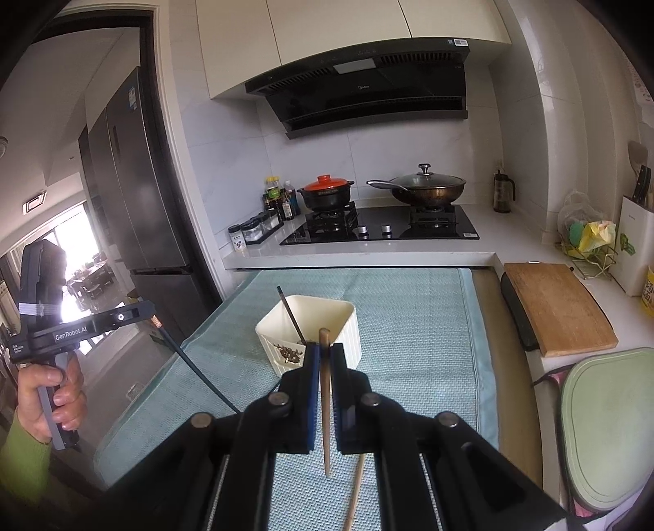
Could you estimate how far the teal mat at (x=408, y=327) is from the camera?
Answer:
Depth: 548mm.
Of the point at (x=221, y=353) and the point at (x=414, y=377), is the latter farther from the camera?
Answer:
Nope.
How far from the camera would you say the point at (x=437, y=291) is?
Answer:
Somewhere near 633mm.
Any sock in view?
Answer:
Nope.
